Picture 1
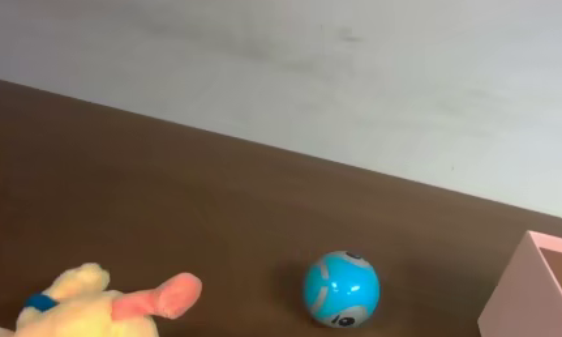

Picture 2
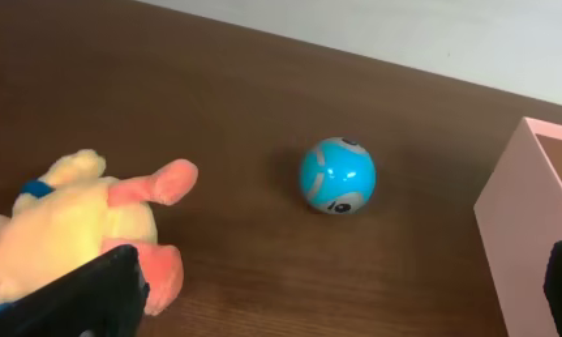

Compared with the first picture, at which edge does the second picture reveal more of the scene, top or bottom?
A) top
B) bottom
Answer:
B)
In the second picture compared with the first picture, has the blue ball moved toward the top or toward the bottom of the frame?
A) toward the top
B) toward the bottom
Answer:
A)
